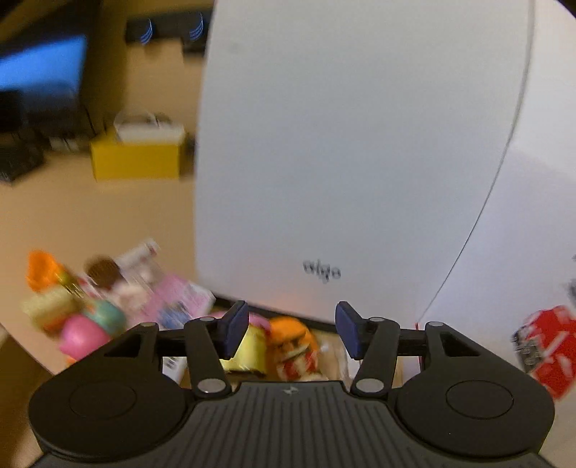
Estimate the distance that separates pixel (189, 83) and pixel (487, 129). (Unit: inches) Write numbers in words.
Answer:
twenty-five inches
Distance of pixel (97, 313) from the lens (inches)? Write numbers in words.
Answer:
seven inches
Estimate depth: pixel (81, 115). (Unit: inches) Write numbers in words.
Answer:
twenty-four inches
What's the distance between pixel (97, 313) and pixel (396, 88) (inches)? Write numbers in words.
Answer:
eleven inches
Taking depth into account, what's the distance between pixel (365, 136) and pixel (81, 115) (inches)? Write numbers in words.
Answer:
thirty-five inches
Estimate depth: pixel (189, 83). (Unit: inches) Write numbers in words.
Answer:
twenty-two inches
